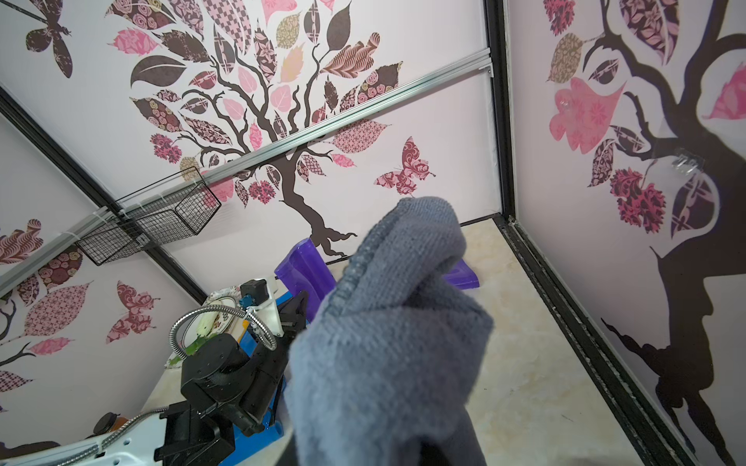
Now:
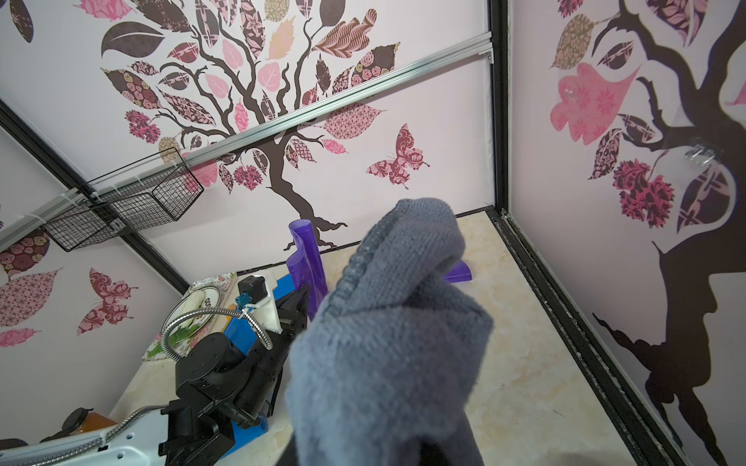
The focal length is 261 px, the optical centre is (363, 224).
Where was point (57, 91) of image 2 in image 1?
[91, 120]
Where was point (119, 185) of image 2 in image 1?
[144, 202]
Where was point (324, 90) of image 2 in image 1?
[332, 108]
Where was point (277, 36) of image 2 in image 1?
[288, 61]
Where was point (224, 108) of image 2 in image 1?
[239, 129]
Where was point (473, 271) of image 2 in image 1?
[480, 278]
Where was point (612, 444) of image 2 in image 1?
[623, 449]
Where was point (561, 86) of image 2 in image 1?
[557, 99]
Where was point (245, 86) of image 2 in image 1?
[259, 108]
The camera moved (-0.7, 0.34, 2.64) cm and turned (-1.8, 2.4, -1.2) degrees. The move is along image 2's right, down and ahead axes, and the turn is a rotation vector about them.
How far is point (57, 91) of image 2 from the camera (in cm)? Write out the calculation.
Same point in image 1: (91, 120)
Lens distortion: small, but non-square pixels can throw off triangulation
Depth by eye ≈ 66.9 cm
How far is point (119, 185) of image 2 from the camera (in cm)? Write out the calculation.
Same point in image 1: (144, 202)
Lens distortion: small
Corrected for the turn = (144, 202) rotated by (1.8, -2.4, 1.2) degrees = (124, 188)
Parallax in x = 124 - 119 = 5 px, too small to triangulate
Depth by eye ≈ 79.9 cm
